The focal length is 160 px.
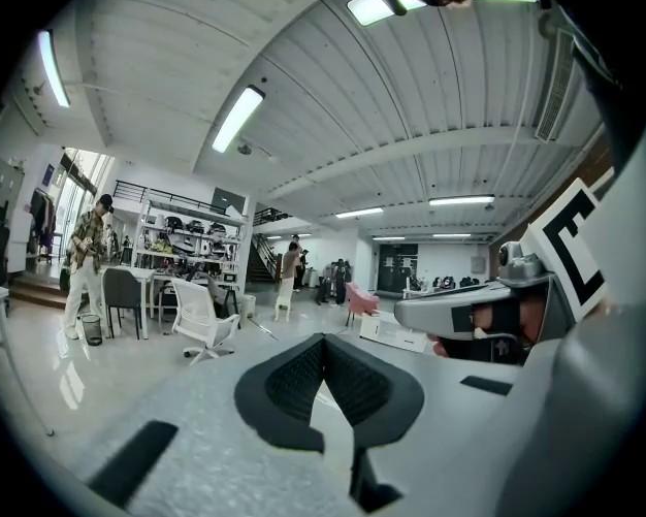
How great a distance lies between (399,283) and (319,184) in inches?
163.21

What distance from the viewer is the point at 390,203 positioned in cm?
362.8

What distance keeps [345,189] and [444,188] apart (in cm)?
207.2

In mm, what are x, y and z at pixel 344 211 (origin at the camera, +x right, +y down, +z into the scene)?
(625, -1405, 4469)

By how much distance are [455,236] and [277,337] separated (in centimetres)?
582.5

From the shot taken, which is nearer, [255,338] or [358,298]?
[255,338]

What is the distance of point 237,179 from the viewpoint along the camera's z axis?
303.8 centimetres

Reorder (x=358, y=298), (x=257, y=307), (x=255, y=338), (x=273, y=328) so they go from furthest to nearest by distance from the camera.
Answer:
(x=257, y=307) > (x=358, y=298) > (x=273, y=328) > (x=255, y=338)

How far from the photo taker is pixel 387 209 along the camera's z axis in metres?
3.86

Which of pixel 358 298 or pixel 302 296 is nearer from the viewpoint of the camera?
pixel 358 298

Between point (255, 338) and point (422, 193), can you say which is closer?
point (255, 338)

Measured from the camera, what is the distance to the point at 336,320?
320.0cm

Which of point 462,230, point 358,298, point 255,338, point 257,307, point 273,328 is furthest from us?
point 462,230

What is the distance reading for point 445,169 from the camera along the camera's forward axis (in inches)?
78.96

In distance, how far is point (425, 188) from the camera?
267.2 centimetres

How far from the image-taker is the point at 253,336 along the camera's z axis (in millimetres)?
1969

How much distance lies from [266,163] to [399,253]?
4831 millimetres

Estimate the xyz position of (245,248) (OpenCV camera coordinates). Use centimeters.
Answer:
(-172.9, -22.9, 324.3)

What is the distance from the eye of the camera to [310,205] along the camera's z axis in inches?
171.05

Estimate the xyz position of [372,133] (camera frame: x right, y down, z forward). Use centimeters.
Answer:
(64.7, -164.2, 167.6)

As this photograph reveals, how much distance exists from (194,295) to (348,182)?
309.0cm

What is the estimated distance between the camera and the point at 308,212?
15.872 feet

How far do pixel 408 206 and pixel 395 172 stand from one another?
1394mm
